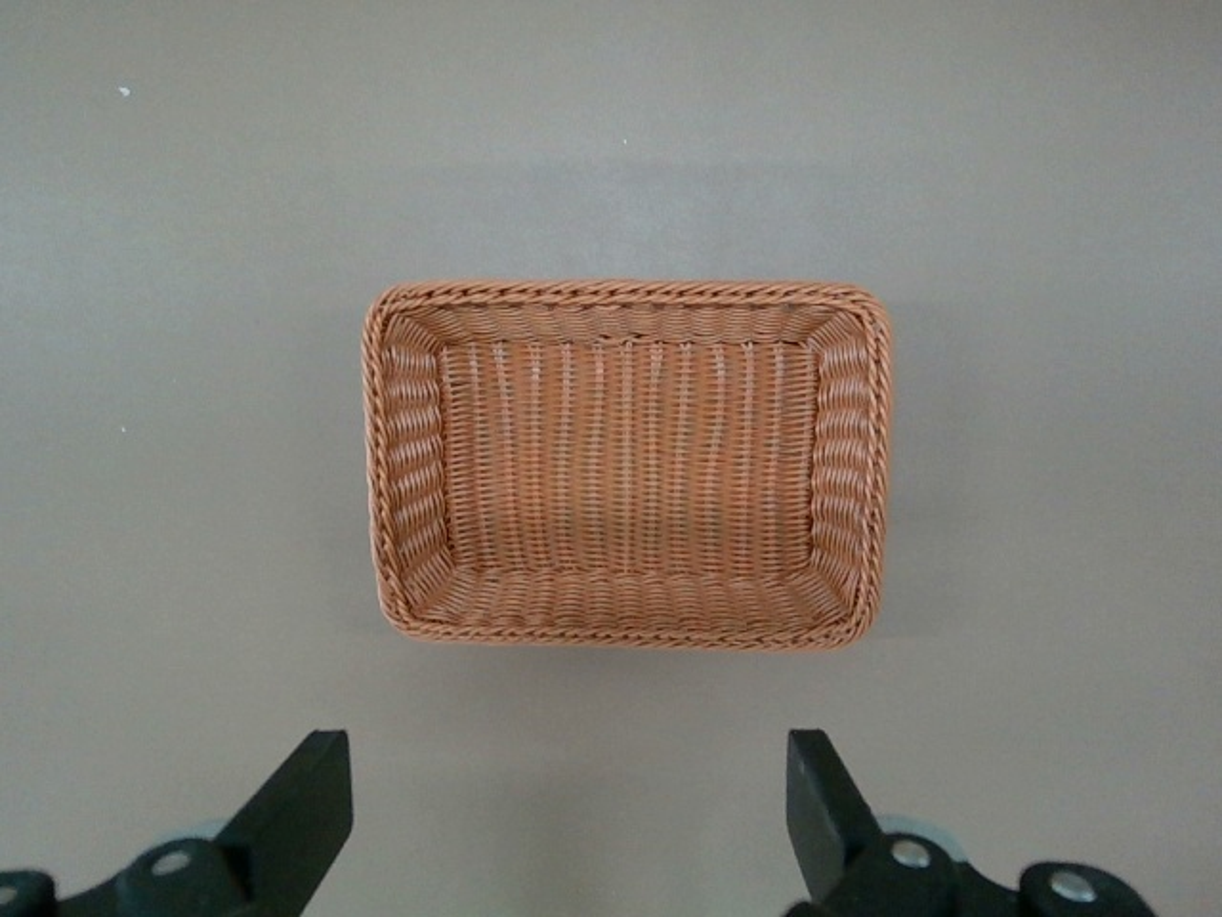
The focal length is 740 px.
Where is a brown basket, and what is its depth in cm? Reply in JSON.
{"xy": [634, 463], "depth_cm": 54.9}
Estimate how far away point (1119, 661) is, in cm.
55.8
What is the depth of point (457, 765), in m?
0.598
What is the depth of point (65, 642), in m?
0.597
